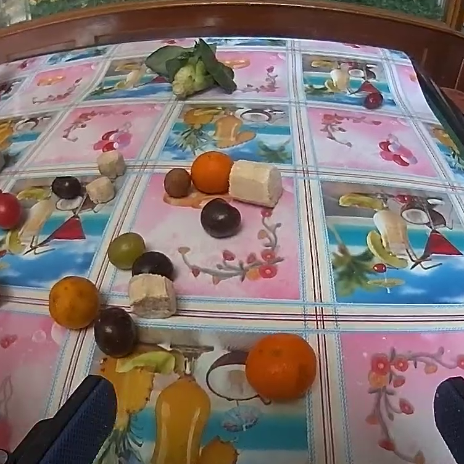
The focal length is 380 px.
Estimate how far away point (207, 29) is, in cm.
109.1
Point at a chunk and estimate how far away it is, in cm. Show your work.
Location: (256, 183)
Edge pixels: (230, 179), (282, 187)
Span in pixels = sqrt((282 - 230)**2 + (187 - 179)**2) = 53 px
Actual span ~ 4.1 cm
Distance from the camera = focal length * actual span / span in pixels = 380 * 4.1 / 53 = 29.4 cm
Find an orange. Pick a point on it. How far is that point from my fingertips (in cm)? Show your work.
Where the fingertips would meet: pixel (275, 373), depth ~ 12.9 cm
Orange: pixel (281, 367), depth ~ 17.5 cm
Ahead = object depth - fingertip depth = 17.5 - 12.9 = 4.6 cm
Right of the fingertips ~ 0.3 cm
Down from the fingertips ~ 1.0 cm
Straight-line distance = sqrt(ahead**2 + right**2 + down**2) = sqrt(4.6**2 + 0.3**2 + 1.0**2) = 4.7 cm
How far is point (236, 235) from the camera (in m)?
0.269
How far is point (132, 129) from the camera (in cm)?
36.1
